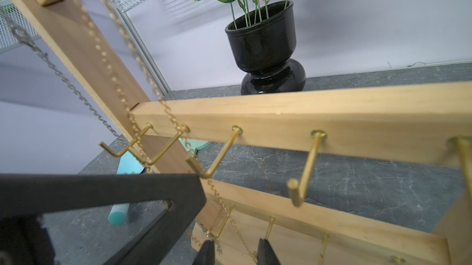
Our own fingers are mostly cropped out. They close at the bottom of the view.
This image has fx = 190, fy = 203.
1. How distant is the black plant pot @ (263, 44) from the gripper fingertips?
20.0 centimeters.
2. distance left right from fingers to the small gold hook @ (149, 127)?
Left: 6.1 centimeters.
3. What's the tool-frame vertical offset between the gripper's line and the pale wooden stand @ (395, 123)?
Up: 6.6 centimeters.
4. Sideways move to line up with the pale wooden stand @ (395, 123), please.
Right: 5.3 centimeters.
5. From where this photo was taken, how far away is the small gold hook @ (149, 127)?
13.3 centimeters.
